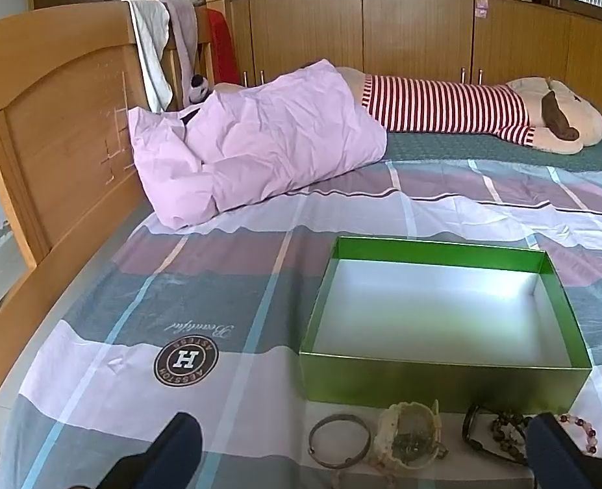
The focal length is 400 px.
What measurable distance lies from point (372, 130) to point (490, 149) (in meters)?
0.39

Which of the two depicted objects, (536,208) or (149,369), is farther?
(536,208)

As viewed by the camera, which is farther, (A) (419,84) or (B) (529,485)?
(A) (419,84)

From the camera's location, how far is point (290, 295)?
1.768 ft

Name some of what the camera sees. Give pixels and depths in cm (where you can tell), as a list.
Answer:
- green box (443, 377): 32.5 cm
- bangle (339, 440)
- pale bracelet (409, 442)
- plush toy (479, 108): 110.1 cm
- pillow (258, 140): 79.1 cm

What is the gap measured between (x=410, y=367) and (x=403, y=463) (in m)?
0.09

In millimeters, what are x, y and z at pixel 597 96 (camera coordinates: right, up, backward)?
(1131, 649, -1191)

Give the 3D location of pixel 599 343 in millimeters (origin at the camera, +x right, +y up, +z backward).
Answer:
(372, -114, -388)

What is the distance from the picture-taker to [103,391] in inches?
16.45

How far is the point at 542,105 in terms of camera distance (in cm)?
102.4

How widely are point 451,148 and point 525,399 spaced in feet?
2.80

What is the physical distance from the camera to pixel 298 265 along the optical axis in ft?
1.95

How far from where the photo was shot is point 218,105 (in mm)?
797

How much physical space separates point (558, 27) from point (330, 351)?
4.810ft

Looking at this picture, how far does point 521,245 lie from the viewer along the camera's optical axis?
0.59 meters

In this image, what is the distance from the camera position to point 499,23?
1.15 m

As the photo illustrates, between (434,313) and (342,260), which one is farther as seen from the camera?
(342,260)

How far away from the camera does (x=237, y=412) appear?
1.257ft
